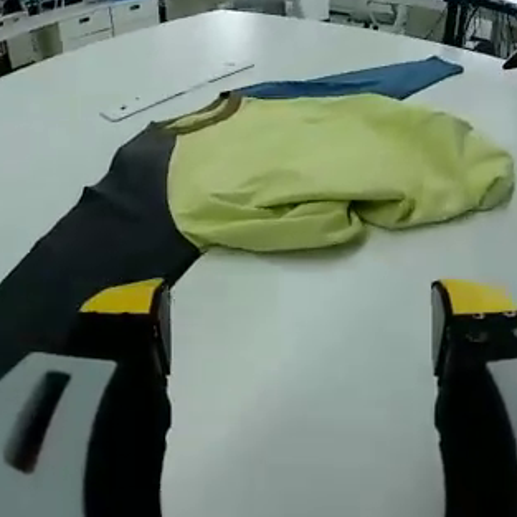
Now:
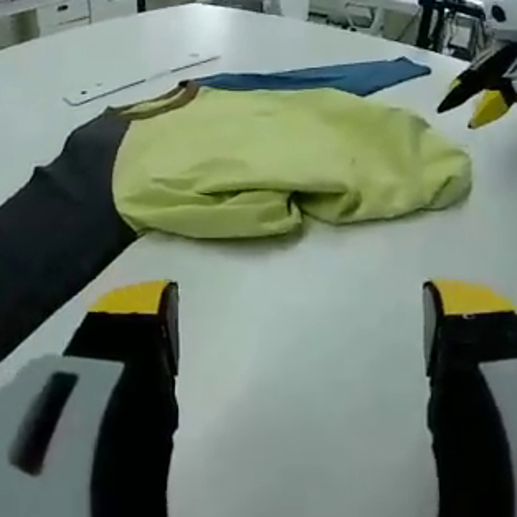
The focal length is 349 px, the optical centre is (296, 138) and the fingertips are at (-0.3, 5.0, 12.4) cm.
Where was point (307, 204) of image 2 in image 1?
[366, 212]
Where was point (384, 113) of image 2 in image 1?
[425, 116]
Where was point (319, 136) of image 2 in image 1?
[369, 142]
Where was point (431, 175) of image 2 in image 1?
[478, 177]
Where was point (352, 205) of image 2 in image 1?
[408, 211]
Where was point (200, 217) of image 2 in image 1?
[263, 230]
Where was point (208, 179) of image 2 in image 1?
[266, 192]
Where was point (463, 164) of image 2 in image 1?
[507, 164]
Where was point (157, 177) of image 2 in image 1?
[214, 192]
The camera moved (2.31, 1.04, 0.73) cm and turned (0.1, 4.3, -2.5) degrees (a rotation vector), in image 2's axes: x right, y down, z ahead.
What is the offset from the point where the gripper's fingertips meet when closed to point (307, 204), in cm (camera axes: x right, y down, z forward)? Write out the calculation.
Match in image 1: (366, 212)
Lens distortion: small
Corrected for the turn = (366, 212) rotated by (-0.1, -4.3, 2.5) degrees = (336, 214)
Parallax in x = 336 - 307 = 29 px
Pixels from centre = 336 - 296 = 40 px
Depth = (focal length · move right - pixels from centre · move ahead) / parallax = (349 · 2.31 - 40 · 0.73) / 29 = (806.19 - 29.2) / 29 = 776.99 / 29 = 26.8 cm
Right of the camera = (x - centre x) · depth / focal length = (307 - 296) · 26.8 / 349 = 0.8 cm
Down from the camera = (y - centre y) · depth / focal length = (204 - 138) · 26.8 / 349 = 5.1 cm
Offset = (right, down, depth) - fingertips = (0.8, 5.1, 26.8) - (-0.3, 5.0, 12.4) = (1.1, 0.1, 14.4) cm
Between the fingers? no
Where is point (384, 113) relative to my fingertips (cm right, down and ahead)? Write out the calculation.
Match in image 1: (425, 116)
Lens distortion: too large to triangulate
Depth by eye ≈ 35.9 cm
Right of the camera ≈ 9.2 cm
Down from the camera ≈ -2.7 cm
Offset = (right, down, depth) - fingertips = (9.2, -2.7, 35.9) - (-0.3, 5.0, 12.4) = (9.5, -7.7, 23.5) cm
Between the fingers? no
